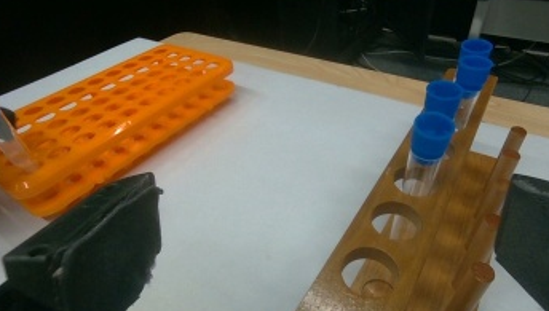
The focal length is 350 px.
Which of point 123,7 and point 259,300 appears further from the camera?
point 123,7

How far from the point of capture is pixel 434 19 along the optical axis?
1963 millimetres

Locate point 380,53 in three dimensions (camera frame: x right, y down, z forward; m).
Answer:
(0.602, -0.576, 1.948)

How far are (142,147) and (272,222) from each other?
0.149 m

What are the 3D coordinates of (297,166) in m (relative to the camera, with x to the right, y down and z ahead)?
(0.022, 0.010, 0.319)

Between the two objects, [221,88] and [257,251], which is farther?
[221,88]

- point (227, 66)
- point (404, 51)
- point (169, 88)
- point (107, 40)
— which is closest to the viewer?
point (169, 88)

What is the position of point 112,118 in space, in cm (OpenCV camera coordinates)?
(-14.7, -3.3, 32.3)

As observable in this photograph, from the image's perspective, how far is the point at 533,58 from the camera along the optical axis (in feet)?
5.700

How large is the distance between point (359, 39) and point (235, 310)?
6.135 ft

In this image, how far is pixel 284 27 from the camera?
1.589 meters

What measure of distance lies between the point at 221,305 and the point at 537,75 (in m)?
1.955

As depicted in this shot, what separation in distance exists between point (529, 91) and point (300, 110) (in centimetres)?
160.1

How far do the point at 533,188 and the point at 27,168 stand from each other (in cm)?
31.5

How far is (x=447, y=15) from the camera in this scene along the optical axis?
6.279ft

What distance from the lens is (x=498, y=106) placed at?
1.313ft

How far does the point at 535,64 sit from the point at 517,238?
2.106 meters

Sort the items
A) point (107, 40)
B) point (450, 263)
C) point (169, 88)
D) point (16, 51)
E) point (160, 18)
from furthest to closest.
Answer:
point (160, 18), point (107, 40), point (16, 51), point (169, 88), point (450, 263)

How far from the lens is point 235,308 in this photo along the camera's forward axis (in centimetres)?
21.8

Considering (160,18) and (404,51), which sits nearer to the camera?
(160,18)

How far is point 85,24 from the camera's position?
117.0 cm

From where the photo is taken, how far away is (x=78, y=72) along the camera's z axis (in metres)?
0.535

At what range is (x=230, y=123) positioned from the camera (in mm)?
385
